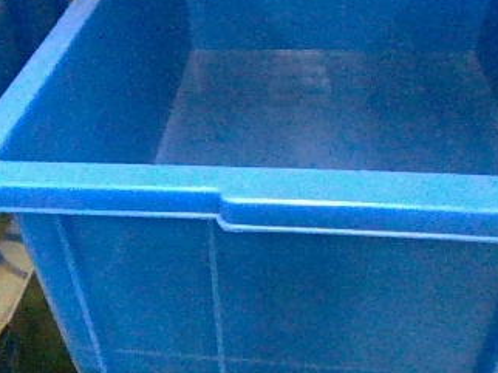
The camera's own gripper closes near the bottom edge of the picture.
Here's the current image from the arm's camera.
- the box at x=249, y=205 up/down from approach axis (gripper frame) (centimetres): 4 down
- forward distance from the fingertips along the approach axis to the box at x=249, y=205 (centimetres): 13
